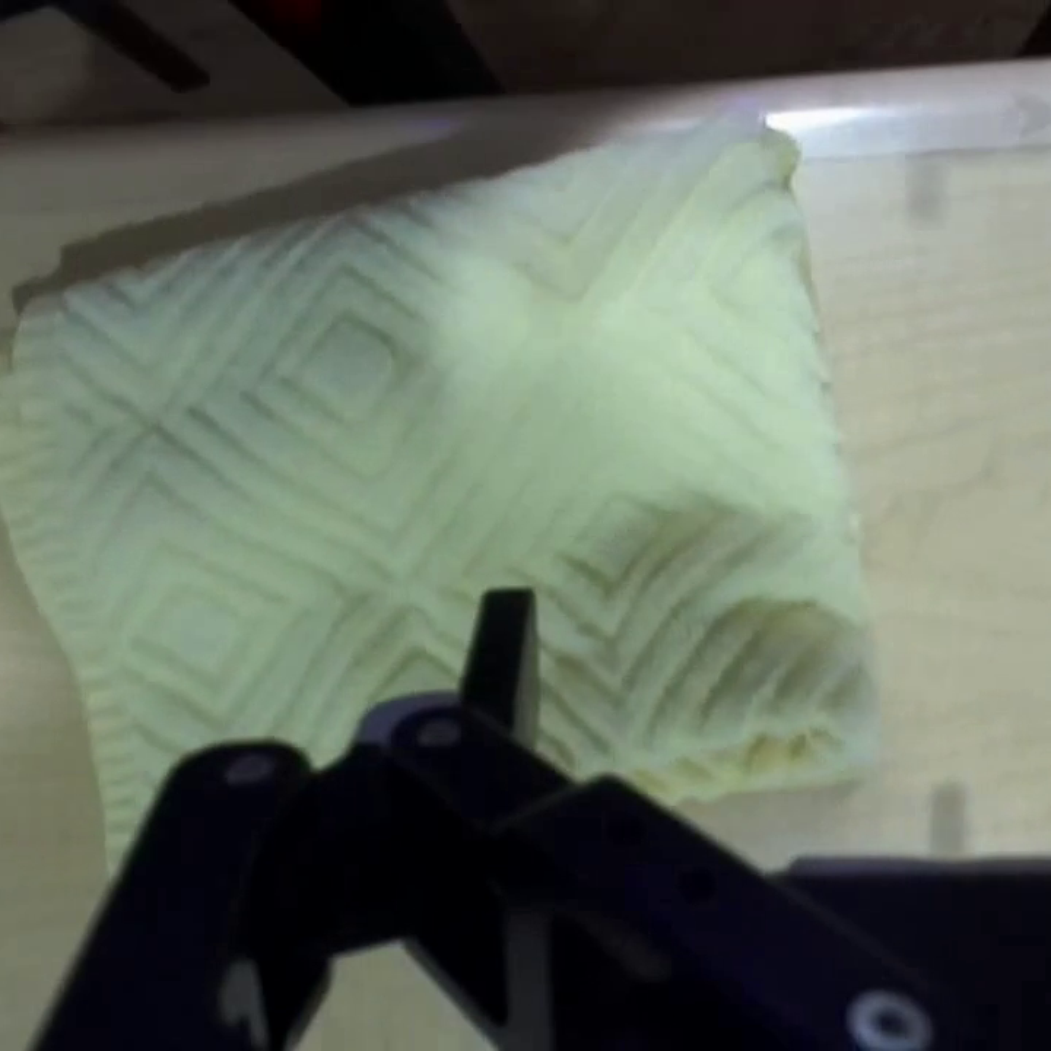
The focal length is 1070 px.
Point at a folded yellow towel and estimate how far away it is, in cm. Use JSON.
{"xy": [435, 438], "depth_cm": 26.2}
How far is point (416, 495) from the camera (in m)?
0.264
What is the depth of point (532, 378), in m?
0.260
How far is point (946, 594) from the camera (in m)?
0.289
